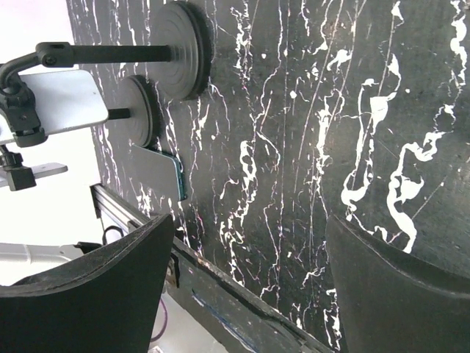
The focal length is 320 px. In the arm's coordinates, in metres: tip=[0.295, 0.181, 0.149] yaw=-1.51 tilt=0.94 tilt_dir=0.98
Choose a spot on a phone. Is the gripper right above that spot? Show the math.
Phone: at (72, 109)
Where the gripper would land: (385, 164)
Error right in the picture: about -0.295 m
Error up in the picture: about 0.022 m
Picture right, in the arm's axes = (cos(yaw), sin(yaw)) = (cos(-1.51), sin(-1.51)) = (0.061, -0.998)
Picture up, in the arm's axes = (-sin(yaw), cos(yaw)) = (0.998, 0.061)
Move = error right * picture right + error up * picture up = -0.295 * (0.061, -0.998) + 0.022 * (0.998, 0.061) = (0.004, 0.296) m
Target = tip + move = (0.295, 0.181) + (0.004, 0.296) = (0.299, 0.477) m
Distance to move = sqrt(0.004^2 + 0.296^2) = 0.296 m
Lined up (within 0.02 m)? 0.296 >= 0.02, so no
